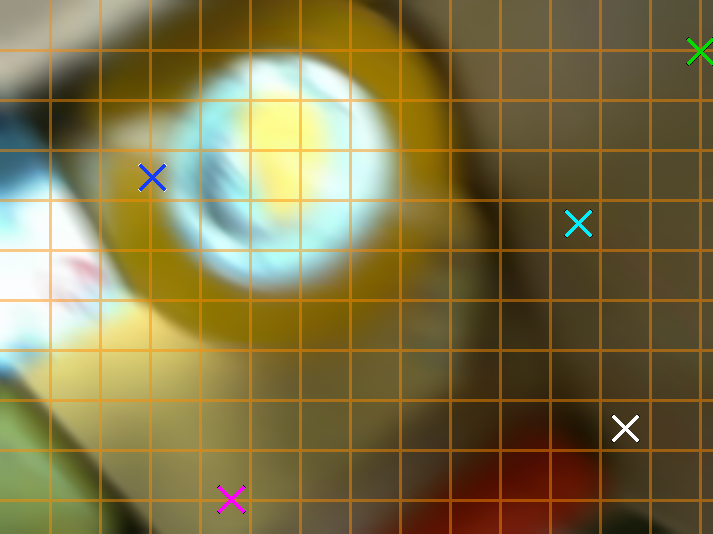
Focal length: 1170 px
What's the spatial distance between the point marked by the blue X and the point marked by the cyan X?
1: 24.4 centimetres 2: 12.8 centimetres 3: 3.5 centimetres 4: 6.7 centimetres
4

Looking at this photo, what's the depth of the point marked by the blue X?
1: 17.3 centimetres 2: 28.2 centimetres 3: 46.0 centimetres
1

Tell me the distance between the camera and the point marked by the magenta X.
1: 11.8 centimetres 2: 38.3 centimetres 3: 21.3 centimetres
3

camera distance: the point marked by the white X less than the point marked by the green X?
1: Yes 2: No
2

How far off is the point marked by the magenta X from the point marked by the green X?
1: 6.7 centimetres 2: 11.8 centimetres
2

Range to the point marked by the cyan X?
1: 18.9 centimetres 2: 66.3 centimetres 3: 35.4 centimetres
1

